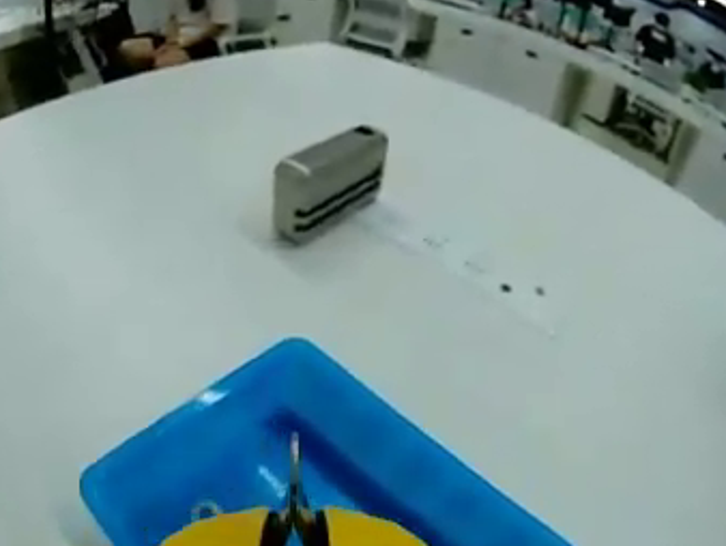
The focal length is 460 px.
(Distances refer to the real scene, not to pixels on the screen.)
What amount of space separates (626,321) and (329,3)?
2869 millimetres

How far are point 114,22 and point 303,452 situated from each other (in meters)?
2.384

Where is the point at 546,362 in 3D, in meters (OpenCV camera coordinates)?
(0.130, 0.060, 0.296)

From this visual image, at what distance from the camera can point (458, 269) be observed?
35.9 centimetres

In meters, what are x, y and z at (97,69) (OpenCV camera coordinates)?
(-1.226, -1.002, 1.752)

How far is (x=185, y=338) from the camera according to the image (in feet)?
0.843

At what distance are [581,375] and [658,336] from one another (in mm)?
123

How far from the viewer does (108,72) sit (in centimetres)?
182.1

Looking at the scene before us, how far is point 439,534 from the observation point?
185mm

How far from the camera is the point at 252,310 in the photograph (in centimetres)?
28.5

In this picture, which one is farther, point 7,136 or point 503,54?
point 503,54

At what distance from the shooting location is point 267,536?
0.083 metres

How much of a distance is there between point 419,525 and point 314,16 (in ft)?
10.185

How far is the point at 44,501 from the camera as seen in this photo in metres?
0.158

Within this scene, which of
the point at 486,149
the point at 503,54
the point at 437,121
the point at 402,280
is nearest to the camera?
the point at 402,280

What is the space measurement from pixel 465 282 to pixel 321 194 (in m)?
0.128

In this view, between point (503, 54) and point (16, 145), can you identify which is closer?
point (16, 145)

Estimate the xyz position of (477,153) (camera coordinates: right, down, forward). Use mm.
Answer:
(150, -152, 559)

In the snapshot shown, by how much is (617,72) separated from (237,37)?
2047 millimetres

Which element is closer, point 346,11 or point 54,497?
point 54,497

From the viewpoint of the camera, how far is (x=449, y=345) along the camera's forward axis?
29.3cm

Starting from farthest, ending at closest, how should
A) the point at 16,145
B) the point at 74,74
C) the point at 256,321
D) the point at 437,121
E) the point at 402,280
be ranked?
the point at 74,74
the point at 437,121
the point at 16,145
the point at 402,280
the point at 256,321

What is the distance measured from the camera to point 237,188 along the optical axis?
39.8cm
